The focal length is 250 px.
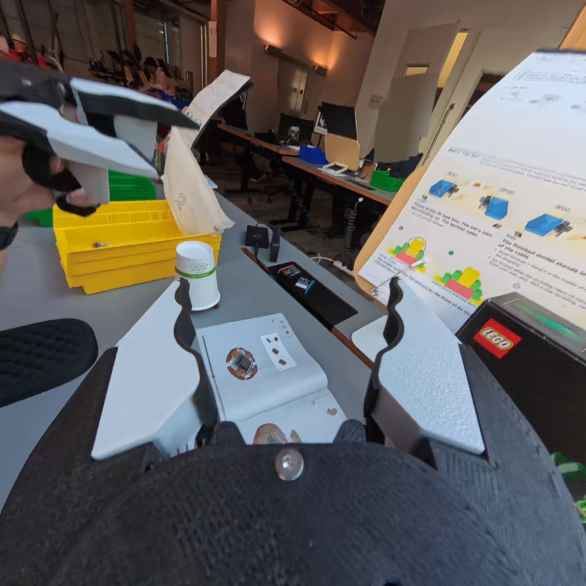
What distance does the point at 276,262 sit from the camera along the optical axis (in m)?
0.707

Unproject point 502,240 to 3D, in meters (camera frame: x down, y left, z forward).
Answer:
(-0.068, -0.275, 0.324)

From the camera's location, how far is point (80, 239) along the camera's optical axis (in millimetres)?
566

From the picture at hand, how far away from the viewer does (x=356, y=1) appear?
487.7 cm

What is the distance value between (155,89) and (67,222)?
525.8cm

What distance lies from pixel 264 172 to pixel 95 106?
394.4 cm

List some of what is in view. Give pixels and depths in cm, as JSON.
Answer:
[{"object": "stacked yellow bins", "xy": [127, 247], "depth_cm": 45.4}, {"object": "upside-down white cup", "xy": [198, 273], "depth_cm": 43.6}, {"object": "white numbered paper bag", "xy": [193, 190], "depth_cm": 54.0}]

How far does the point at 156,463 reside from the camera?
0.058 meters

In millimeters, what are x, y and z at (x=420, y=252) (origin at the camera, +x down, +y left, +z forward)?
(-63, -201, 389)

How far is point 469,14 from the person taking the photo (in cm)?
319.9

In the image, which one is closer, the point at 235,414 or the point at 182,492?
the point at 182,492

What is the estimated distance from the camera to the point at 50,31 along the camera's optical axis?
158.78 inches

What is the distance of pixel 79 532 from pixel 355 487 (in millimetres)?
51

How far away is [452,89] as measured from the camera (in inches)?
138.72

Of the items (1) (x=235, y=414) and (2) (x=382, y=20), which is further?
(2) (x=382, y=20)

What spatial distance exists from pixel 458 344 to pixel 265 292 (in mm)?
518

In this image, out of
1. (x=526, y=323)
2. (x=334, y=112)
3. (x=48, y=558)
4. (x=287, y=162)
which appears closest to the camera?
(x=48, y=558)

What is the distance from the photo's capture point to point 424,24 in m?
3.585
